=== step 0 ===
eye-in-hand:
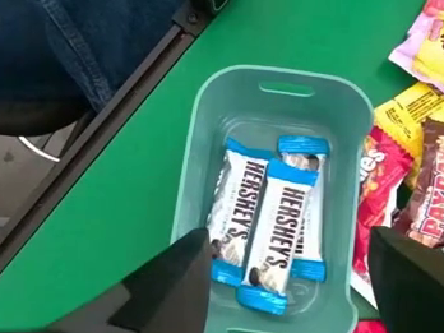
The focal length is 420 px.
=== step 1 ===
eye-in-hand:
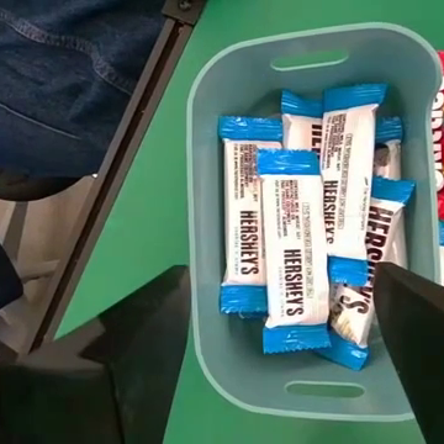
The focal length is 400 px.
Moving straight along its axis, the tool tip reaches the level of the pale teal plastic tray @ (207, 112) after four inches.
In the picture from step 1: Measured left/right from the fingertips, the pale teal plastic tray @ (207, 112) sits one inch left.
